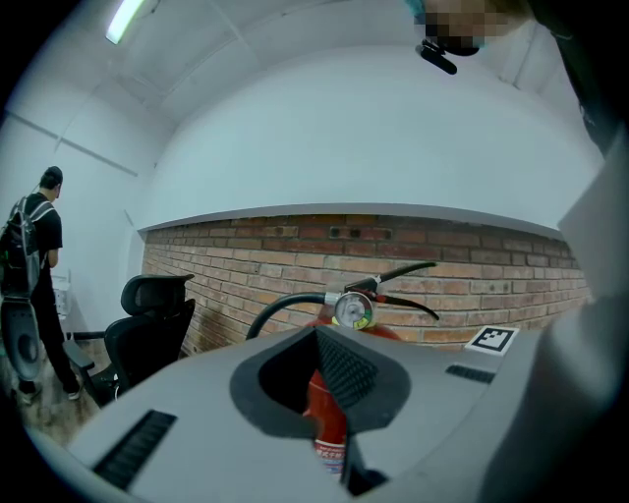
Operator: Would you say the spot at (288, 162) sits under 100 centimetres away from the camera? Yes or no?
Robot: yes
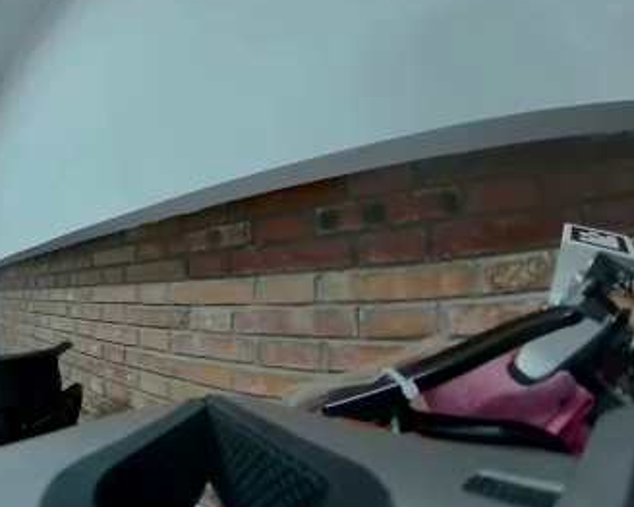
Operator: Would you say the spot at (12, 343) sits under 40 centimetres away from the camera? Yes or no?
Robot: no
